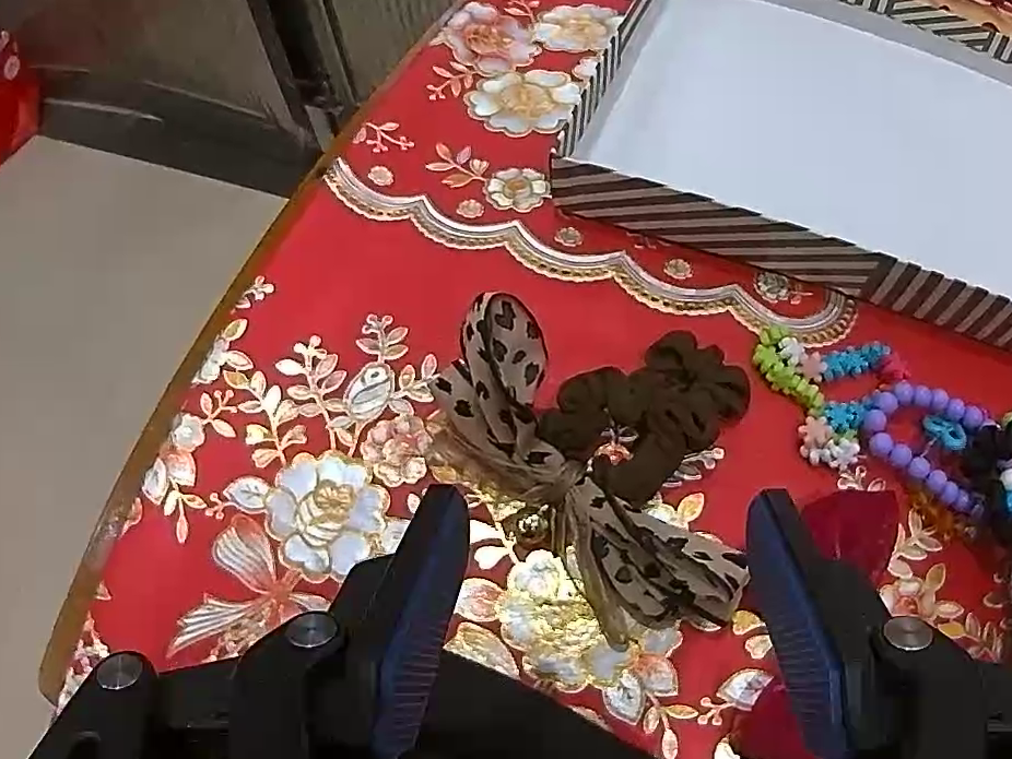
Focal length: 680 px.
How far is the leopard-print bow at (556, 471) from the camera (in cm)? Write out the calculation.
Real size ≈ 12.3 cm
Edges: (458, 360), (687, 620)
Size in pixels = √((687 − 458)² + (620 − 360)²) = 346 px
Distance from the camera = focal length × real size ÷ size in pixels = 680 × 12.3 ÷ 346 = 24.2 cm
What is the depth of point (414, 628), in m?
0.086
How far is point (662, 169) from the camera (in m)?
0.324
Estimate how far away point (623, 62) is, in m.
0.352
